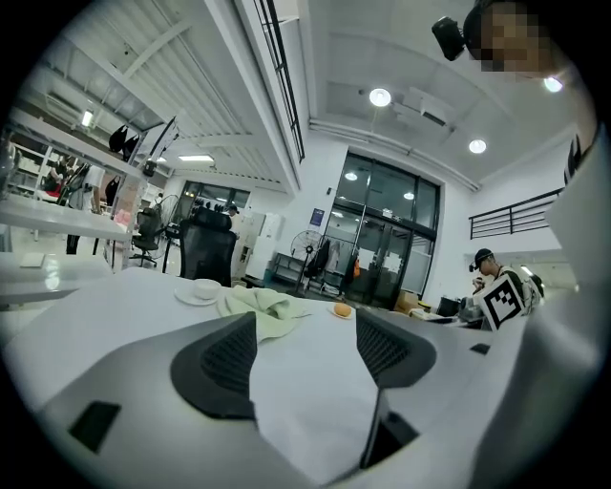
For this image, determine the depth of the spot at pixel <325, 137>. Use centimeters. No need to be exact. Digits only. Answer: 393
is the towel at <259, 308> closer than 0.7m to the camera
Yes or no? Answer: yes
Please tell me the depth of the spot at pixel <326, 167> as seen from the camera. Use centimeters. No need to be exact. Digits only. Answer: 384
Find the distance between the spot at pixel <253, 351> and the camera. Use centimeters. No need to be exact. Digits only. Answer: 8
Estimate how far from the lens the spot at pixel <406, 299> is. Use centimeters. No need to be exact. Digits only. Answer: 303
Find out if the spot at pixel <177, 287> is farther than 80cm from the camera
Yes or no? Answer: no
